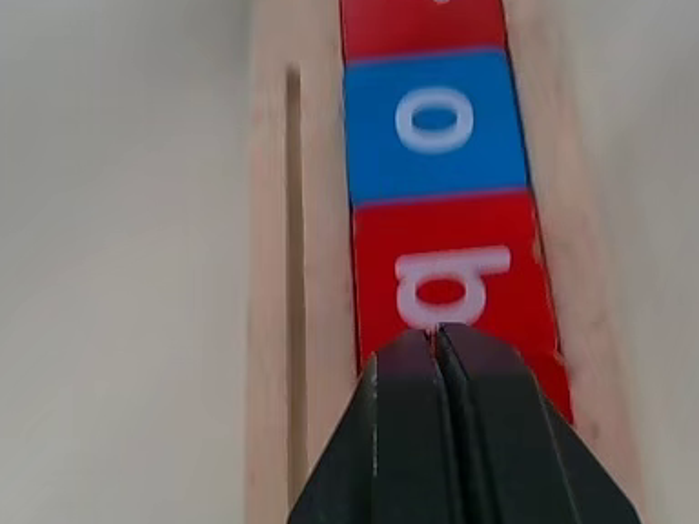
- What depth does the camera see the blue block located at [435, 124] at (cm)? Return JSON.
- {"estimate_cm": 12.9}
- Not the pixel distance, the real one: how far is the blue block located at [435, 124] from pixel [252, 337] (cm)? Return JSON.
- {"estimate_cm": 5.0}
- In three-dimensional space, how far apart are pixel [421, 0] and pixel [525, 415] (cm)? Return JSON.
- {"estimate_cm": 10.0}
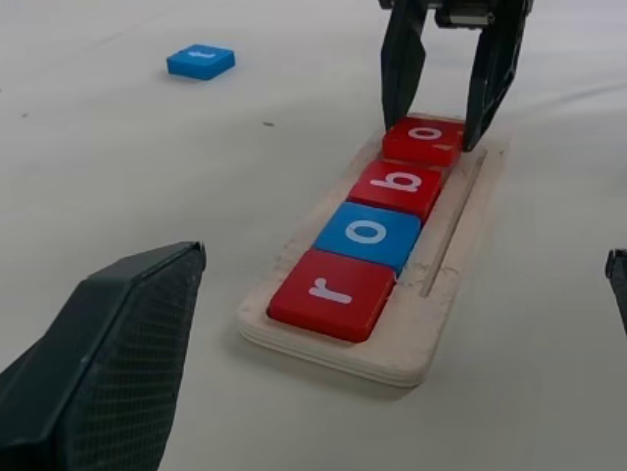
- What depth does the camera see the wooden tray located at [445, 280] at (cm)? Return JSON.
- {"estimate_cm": 19.1}
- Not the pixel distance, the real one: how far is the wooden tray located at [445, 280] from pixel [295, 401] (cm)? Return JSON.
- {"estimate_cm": 6.3}
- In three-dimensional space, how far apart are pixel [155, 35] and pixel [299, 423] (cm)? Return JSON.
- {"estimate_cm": 34.4}
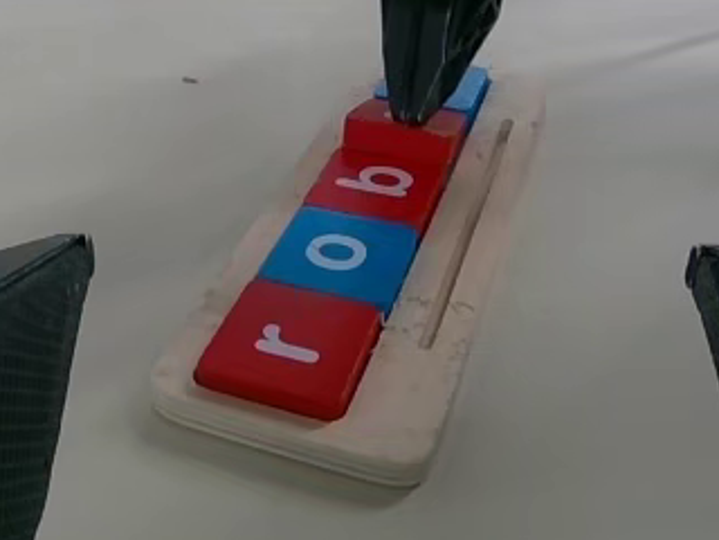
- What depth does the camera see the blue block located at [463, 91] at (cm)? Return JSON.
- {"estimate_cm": 26.5}
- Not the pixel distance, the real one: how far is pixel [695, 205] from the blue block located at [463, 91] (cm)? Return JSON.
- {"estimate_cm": 7.3}
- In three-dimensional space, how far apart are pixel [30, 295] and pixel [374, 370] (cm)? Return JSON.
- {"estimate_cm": 10.9}
